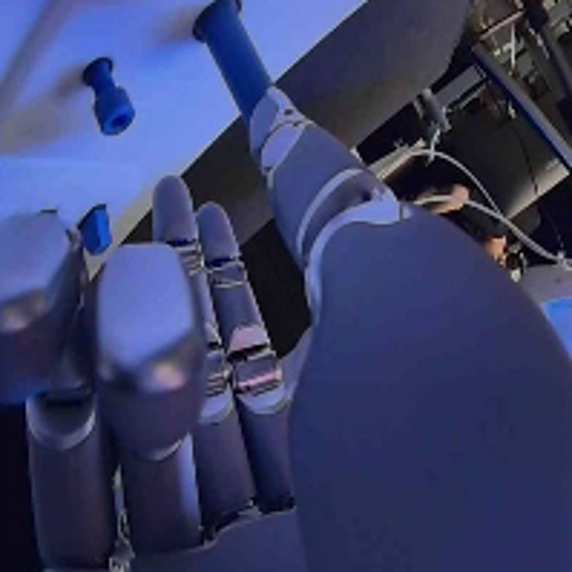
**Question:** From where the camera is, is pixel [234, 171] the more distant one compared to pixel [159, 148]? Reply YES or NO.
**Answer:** YES.

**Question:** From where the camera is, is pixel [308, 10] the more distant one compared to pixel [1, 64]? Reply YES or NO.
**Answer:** YES.

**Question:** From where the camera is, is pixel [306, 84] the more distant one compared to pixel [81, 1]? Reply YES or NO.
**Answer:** YES.

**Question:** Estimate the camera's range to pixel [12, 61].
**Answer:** 10.0 centimetres.

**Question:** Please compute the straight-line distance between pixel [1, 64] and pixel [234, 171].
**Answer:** 26.2 centimetres.

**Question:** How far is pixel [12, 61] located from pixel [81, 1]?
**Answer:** 2.8 centimetres.

